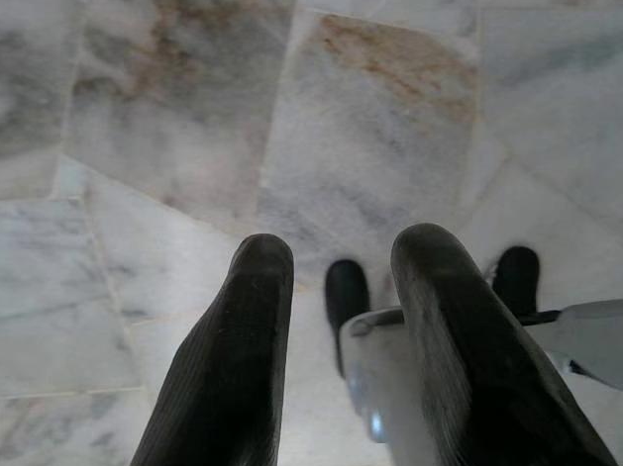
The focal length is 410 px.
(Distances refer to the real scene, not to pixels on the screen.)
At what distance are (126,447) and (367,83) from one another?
705 mm

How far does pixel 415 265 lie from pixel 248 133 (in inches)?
22.60

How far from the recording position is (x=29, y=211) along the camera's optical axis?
635 mm

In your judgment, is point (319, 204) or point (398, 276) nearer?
point (398, 276)

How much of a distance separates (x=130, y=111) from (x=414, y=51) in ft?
1.47

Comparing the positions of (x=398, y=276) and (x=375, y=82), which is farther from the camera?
(x=375, y=82)

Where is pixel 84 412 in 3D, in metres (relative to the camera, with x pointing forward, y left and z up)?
(0.657, 0.368, -0.291)

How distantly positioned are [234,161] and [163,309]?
0.26m

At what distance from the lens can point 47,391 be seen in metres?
0.65

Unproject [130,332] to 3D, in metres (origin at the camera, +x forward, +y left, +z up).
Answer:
(0.646, 0.289, -0.160)

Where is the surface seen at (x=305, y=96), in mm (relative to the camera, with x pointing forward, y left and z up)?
(624, 10, 210)

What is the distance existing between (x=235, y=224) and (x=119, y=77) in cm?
28.6

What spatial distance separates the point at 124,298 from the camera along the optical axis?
0.64 m

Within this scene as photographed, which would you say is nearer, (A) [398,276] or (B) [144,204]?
(A) [398,276]

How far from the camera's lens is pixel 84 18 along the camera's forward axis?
2.038 ft

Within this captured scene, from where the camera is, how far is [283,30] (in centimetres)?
61.8

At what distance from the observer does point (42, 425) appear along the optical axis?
25.95 inches

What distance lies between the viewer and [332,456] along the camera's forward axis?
65.4 cm

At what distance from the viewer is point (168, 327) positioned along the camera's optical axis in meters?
0.65

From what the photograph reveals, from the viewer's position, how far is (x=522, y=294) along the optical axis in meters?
0.63

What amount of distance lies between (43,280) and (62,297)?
4.1 cm
